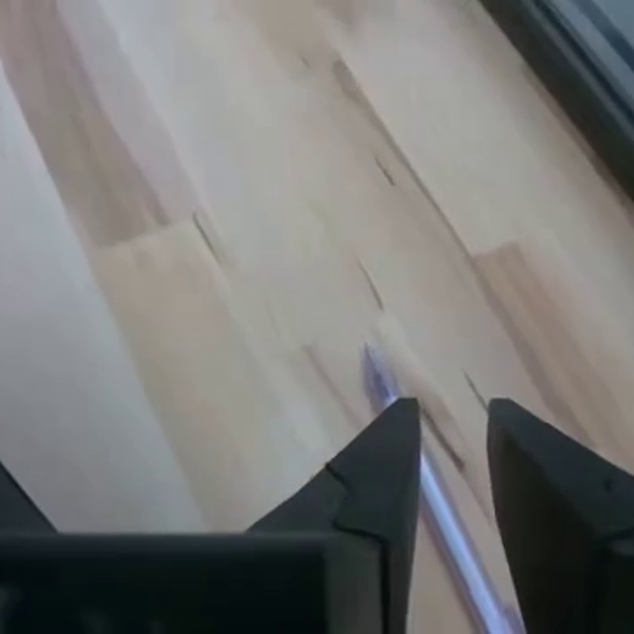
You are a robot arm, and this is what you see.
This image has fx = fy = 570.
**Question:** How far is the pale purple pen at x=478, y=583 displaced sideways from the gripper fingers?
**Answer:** Right by 0.5 inches.

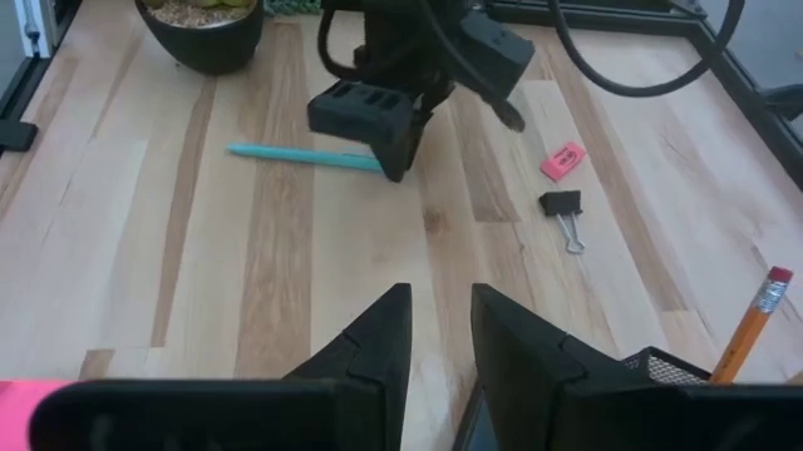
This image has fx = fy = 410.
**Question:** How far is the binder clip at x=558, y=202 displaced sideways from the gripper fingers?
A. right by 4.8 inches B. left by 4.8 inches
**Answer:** A

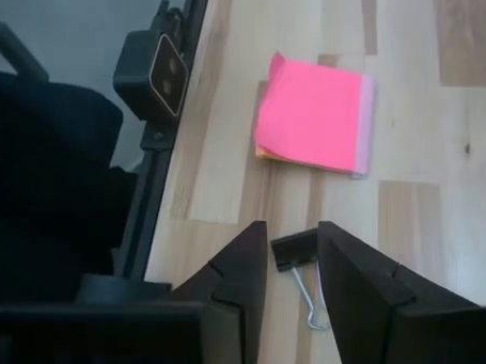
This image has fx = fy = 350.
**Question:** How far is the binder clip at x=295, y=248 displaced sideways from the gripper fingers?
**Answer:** Right by 0.4 inches.

